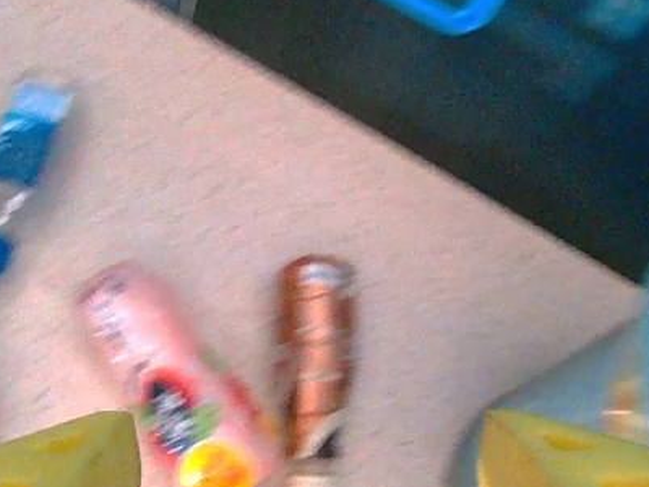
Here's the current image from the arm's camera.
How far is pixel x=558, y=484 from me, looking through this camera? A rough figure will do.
It's roughly 0.07 metres from the lens.
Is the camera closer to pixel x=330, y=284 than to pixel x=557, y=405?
no
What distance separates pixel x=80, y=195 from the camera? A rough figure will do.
It's roughly 0.49 metres from the lens.
